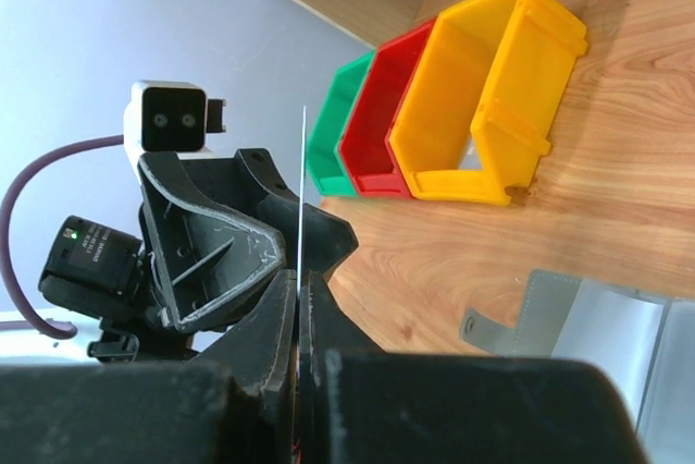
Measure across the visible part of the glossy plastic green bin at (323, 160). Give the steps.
Real size ~ 18.1 cm
Opposite edges: (328, 195), (345, 65)
Apparent size = sqrt((345 - 328)**2 + (195 - 65)**2) = 131 px
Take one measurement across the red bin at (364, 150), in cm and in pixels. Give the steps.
Real size ~ 18.2 cm
Opposite edges: (371, 195), (393, 39)
Apparent size = sqrt((393 - 371)**2 + (195 - 39)**2) = 158 px
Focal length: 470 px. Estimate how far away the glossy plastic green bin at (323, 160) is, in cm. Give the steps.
Depth = focal length * real size / apparent size = 470 * 18.1 / 131 = 64.9 cm
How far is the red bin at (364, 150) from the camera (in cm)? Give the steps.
Depth = focal length * real size / apparent size = 470 * 18.2 / 158 = 54.1 cm
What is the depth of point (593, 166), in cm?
33.3
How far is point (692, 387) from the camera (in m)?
0.22
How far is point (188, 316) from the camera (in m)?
0.23
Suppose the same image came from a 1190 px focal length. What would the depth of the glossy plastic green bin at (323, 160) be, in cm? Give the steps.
Depth = focal length * real size / apparent size = 1190 * 18.1 / 131 = 164.4 cm
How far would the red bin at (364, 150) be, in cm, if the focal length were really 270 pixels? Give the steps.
Depth = focal length * real size / apparent size = 270 * 18.2 / 158 = 31.1 cm
